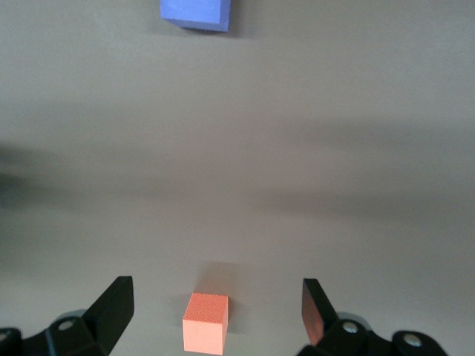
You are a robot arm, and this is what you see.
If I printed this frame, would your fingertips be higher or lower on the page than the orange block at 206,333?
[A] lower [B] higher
[B]
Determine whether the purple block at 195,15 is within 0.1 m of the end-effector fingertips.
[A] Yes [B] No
[B]
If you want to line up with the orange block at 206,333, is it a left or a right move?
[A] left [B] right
[A]
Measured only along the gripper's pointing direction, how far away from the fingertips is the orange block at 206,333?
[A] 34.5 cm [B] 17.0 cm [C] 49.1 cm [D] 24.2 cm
[D]
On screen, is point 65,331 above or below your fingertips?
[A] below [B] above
[A]
